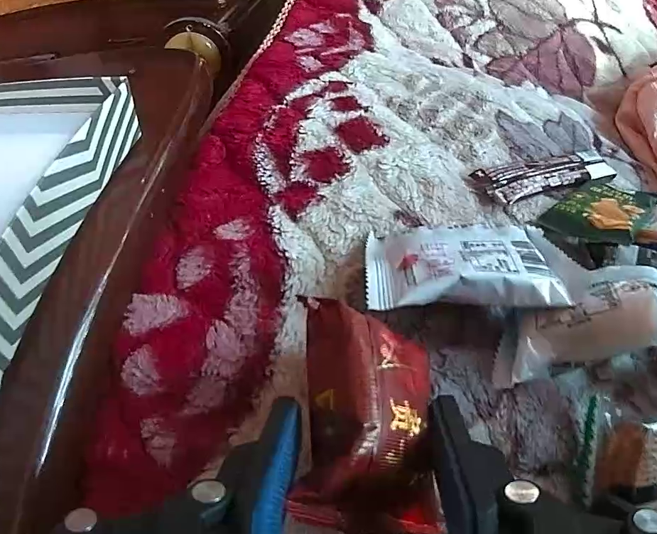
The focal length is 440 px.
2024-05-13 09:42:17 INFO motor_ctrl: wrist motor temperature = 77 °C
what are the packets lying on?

a fluffy red and cream patterned blanket

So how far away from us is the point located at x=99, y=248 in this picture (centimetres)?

About 17.1 cm

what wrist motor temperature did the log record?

77 °c

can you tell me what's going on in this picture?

a gripper is reaching around a shiny red packet, with several other wrapped snacks lying to the right on a fuzzy patterned blanket beside dark polished wood.

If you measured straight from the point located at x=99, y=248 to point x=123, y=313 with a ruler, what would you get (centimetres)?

About 3.1 cm

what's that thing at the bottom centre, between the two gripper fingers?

a shiny red packet with gold writing

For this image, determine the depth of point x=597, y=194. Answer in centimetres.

About 22.0 cm

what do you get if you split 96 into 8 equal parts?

each part is 12.

